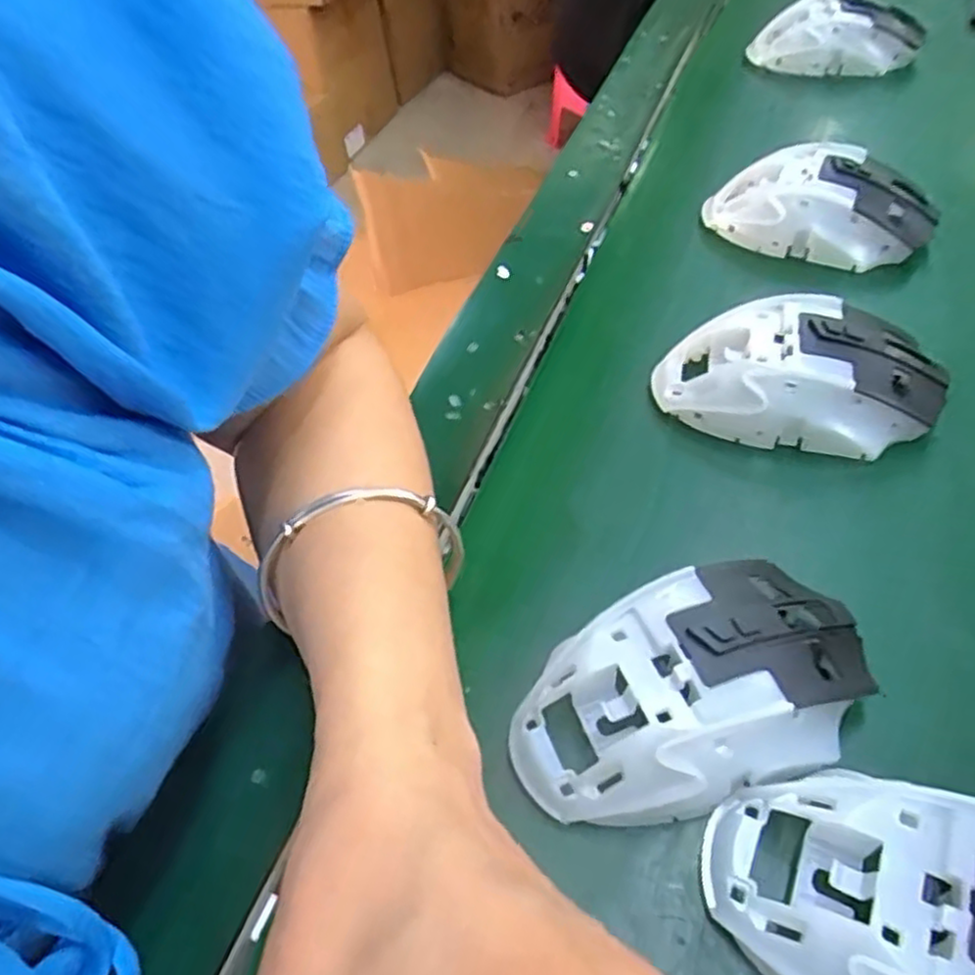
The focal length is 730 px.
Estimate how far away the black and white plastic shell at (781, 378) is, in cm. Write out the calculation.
Edges: (654, 366), (945, 401)
True span ≈ 12.6 cm
Span in the image = √((945 − 654)² + (401 − 366)²) = 293 px
Distance = focal length × true span ÷ span in the image = 730 × 12.6 ÷ 293 = 31.4 cm
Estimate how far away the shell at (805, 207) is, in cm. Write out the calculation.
Edges: (710, 195), (932, 237)
True span ≈ 12.2 cm
Span in the image = √((932 − 710)² + (237 − 195)²) = 226 px
Distance = focal length × true span ÷ span in the image = 730 × 12.2 ÷ 226 = 39.4 cm
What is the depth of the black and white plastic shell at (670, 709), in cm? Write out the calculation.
Edges: (511, 764), (856, 627)
True span ≈ 11.6 cm
Span in the image = √((856 − 511)² + (764 − 627)²) = 371 px
Distance = focal length × true span ÷ span in the image = 730 × 11.6 ÷ 371 = 22.8 cm
